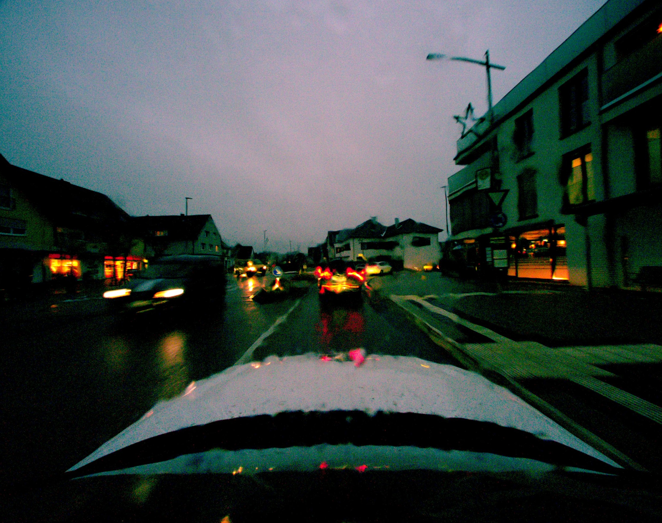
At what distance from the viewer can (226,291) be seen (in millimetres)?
10251

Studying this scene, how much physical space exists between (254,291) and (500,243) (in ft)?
48.1

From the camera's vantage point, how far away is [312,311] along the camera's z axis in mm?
7646

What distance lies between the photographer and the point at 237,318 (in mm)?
6748

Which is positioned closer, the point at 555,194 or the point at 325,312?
the point at 325,312

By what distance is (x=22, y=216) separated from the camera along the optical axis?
21.7 m

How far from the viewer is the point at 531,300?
24.1ft

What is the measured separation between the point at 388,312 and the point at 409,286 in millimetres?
6782

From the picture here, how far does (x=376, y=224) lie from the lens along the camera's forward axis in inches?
2448

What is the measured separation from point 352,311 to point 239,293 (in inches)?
261

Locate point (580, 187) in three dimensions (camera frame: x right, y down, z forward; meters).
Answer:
(10.40, -3.05, 10.53)

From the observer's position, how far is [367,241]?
55.6 m

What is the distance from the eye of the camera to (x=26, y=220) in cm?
2201

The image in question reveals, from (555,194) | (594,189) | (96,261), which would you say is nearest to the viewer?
(594,189)

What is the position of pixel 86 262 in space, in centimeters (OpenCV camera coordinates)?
(-2745, 27, 2734)

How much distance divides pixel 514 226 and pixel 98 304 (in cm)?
1956

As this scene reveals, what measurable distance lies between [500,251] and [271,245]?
44.2ft

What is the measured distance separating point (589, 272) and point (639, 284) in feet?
5.41

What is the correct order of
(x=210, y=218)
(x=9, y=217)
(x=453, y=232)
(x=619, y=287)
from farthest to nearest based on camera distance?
1. (x=210, y=218)
2. (x=9, y=217)
3. (x=453, y=232)
4. (x=619, y=287)

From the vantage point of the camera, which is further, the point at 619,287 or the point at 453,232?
the point at 453,232

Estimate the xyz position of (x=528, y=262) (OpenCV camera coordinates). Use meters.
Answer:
(10.26, 0.15, 13.18)

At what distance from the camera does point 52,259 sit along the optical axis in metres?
23.8

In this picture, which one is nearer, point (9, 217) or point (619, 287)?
point (619, 287)
